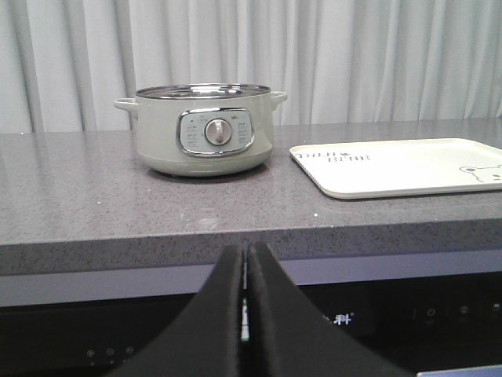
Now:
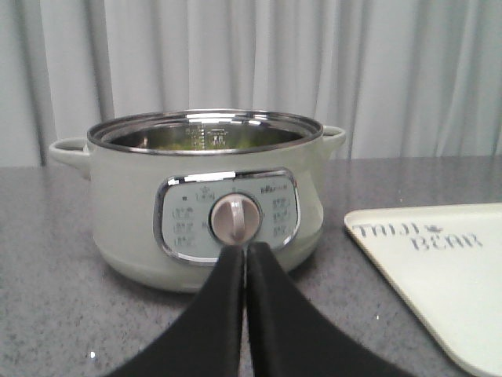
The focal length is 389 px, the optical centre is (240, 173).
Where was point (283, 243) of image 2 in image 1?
[245, 146]
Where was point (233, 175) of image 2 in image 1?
[217, 109]
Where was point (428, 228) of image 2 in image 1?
[342, 153]
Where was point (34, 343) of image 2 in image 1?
[115, 194]
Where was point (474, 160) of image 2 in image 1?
[400, 123]
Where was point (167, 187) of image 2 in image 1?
[182, 116]
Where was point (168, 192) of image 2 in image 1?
[183, 117]
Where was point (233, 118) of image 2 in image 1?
[219, 89]
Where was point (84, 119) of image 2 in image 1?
[114, 96]
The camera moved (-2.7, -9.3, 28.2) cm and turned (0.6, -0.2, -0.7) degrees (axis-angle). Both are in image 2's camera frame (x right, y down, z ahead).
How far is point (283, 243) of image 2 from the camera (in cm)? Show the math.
Same point in image 1: (245, 146)
Lens distortion: small
Corrected for the turn = (245, 146) rotated by (-0.6, 0.2, 0.7) degrees = (247, 150)
Shift in y = 150 − 243 = -93 px
Pixels from centre = 150 − 173 = -23 px
Depth = (focal length × move down − pixels from centre × move ahead) / shift = (389 × (-9.3) − (-23) × 28.2) / (-93) = (-3617.7 − (-648.6)) / (-93) = -2969.1 / (-93) = 31.9 cm
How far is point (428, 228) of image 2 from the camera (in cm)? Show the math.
Same point in image 1: (342, 153)
Lens distortion: small
Corrected for the turn = (342, 153) rotated by (-0.6, 0.2, 0.7) degrees = (344, 158)
Shift in x = 344 − 428 = -84 px
Pixels from centre = 344 − 240 = 104 px
Depth = (focal length × move right − pixels from centre × move ahead) / shift = (389 × (-2.7) − 104 × 28.2) / (-84) = (-1050.3 − 2932.8) / (-84) = -3983.1 / (-84) = 47.4 cm
